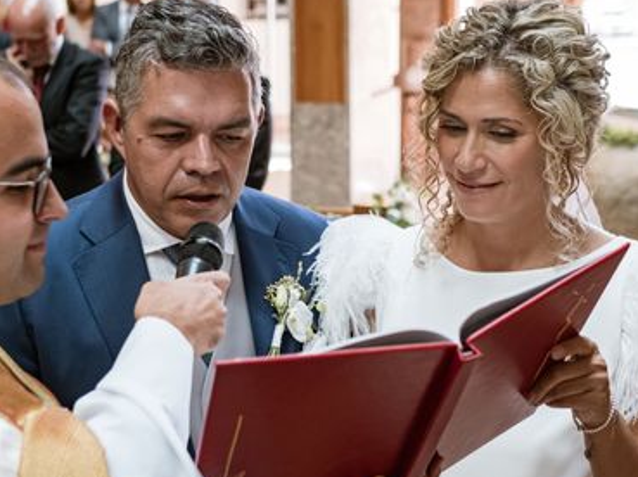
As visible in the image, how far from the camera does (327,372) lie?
1.23 meters

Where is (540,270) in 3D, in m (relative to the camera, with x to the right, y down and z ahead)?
(0.37, 0.05, 1.97)

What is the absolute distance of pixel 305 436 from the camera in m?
1.33

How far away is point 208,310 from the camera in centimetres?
143

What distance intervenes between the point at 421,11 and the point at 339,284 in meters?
7.68

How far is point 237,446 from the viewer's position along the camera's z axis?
1296 millimetres

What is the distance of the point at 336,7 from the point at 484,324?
255 inches

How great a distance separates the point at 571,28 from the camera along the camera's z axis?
6.35ft

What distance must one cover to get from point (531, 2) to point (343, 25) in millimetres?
5740

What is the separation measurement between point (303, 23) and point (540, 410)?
6.02 metres

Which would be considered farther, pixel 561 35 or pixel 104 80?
pixel 104 80

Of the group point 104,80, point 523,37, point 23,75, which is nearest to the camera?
point 23,75

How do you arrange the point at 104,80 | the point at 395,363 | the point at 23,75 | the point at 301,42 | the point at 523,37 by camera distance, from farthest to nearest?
the point at 301,42 → the point at 104,80 → the point at 523,37 → the point at 23,75 → the point at 395,363

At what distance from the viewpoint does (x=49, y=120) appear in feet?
17.6

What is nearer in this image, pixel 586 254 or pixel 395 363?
pixel 395 363

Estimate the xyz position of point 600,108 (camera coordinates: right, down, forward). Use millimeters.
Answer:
(474, -219, 1968)

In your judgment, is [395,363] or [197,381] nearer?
[395,363]

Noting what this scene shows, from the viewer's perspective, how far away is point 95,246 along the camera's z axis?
1986 mm

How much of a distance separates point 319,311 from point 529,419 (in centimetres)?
41

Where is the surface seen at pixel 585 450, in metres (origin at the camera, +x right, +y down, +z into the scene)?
(0.43, 0.34, 1.88)

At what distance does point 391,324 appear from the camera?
2022 mm

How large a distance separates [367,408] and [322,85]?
6615 mm

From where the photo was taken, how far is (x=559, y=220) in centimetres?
200
